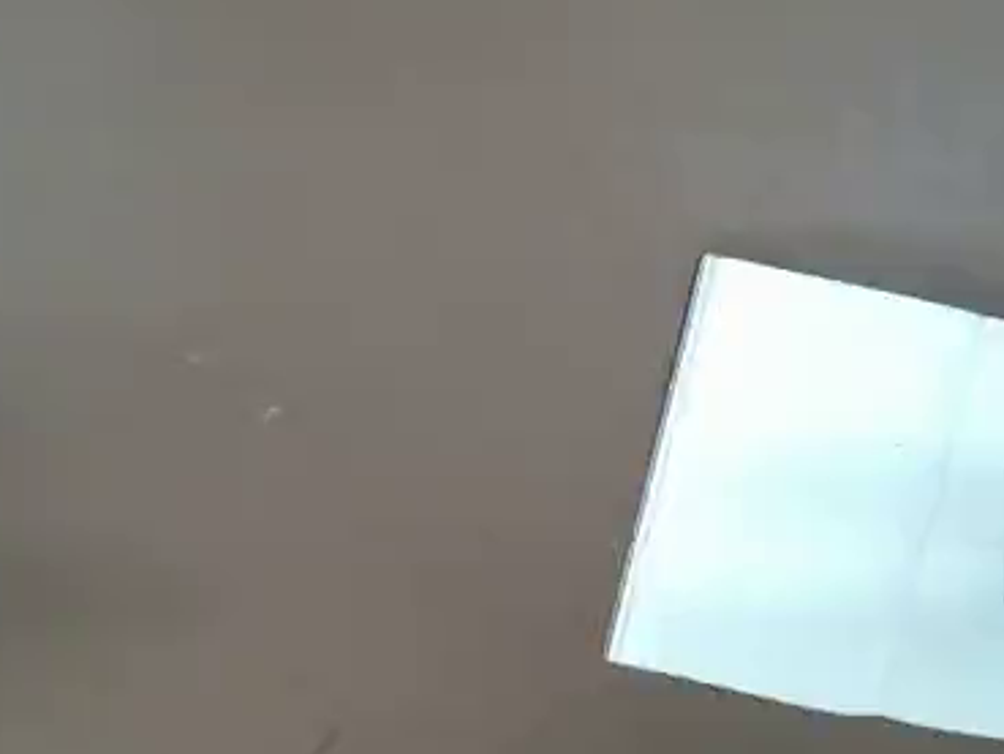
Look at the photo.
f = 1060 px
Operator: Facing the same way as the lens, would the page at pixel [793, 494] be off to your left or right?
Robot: right
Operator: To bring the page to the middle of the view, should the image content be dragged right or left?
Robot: left
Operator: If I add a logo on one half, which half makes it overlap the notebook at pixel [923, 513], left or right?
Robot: right
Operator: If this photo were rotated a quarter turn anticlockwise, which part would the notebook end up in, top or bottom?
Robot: top
